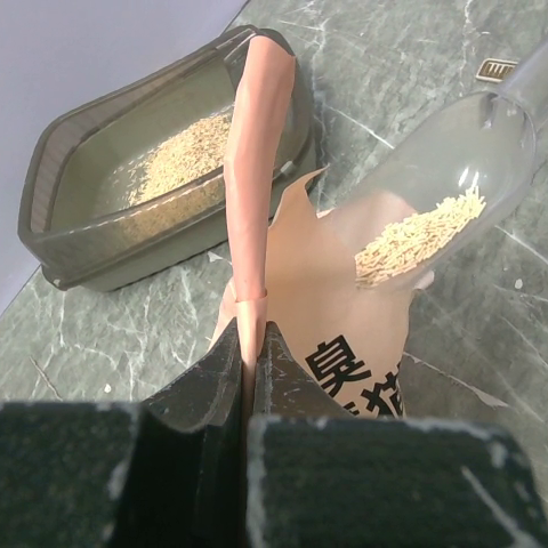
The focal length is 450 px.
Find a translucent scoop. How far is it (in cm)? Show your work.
Position in the image: (476, 145)
Edge pixels: (473, 94), (532, 174)
Apparent size = sqrt((532 - 473)^2 + (174 - 94)^2) = 99 px
Actual size ≈ 4.6 cm
Distance from the camera = focal length * actual size / apparent size = 450 * 4.6 / 99 = 20.9 cm
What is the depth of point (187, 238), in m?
0.45
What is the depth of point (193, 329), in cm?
45.1
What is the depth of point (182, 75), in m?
0.56
